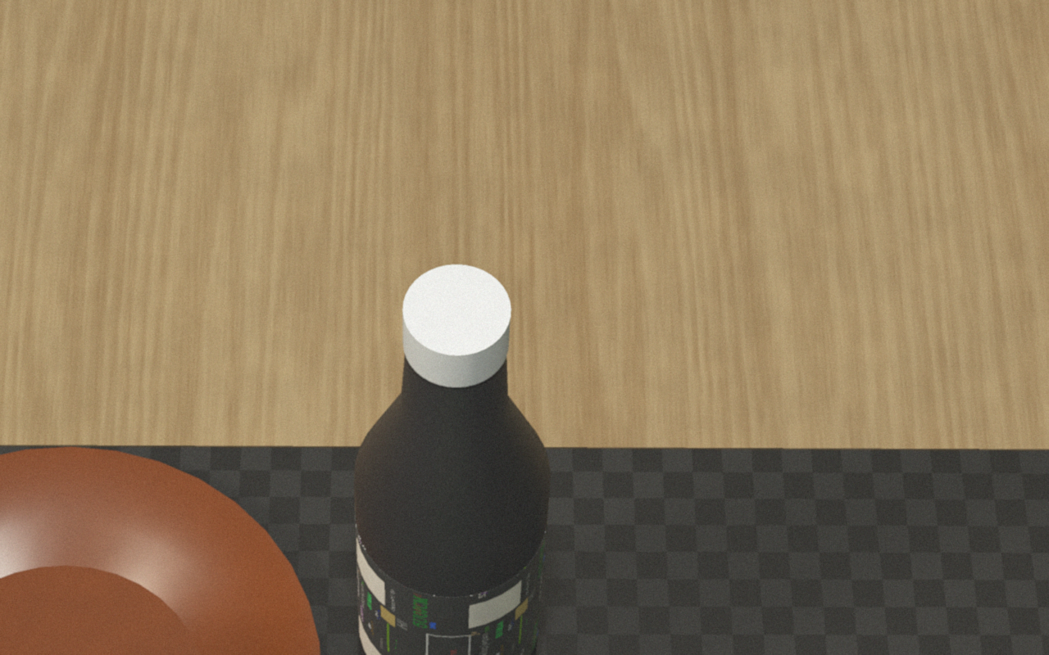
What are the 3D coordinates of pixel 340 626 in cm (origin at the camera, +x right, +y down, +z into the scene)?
(-6.4, 10.4, 100.7)

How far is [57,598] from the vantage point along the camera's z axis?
1.00 metres

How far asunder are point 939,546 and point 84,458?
305mm

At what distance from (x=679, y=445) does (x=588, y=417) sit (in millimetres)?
69

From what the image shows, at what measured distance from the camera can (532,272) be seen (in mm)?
2155

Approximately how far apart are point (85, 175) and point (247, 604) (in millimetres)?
1232

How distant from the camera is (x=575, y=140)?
2221 mm

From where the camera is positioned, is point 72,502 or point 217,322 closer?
point 72,502

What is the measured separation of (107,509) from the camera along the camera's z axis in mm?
1015

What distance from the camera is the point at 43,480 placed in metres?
1.02

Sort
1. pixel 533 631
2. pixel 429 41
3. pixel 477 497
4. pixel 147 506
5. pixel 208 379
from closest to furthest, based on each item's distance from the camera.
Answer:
1. pixel 477 497
2. pixel 533 631
3. pixel 147 506
4. pixel 208 379
5. pixel 429 41

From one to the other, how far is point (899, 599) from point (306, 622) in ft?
0.69

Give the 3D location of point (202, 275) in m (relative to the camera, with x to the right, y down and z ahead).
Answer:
(-0.238, -0.038, 2.143)

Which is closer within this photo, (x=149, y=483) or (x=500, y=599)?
(x=500, y=599)

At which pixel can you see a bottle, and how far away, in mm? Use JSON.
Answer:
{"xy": [451, 486], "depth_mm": 849}

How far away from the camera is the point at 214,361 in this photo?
6.901 feet

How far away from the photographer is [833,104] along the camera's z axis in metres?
2.25

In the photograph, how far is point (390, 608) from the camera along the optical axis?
907mm
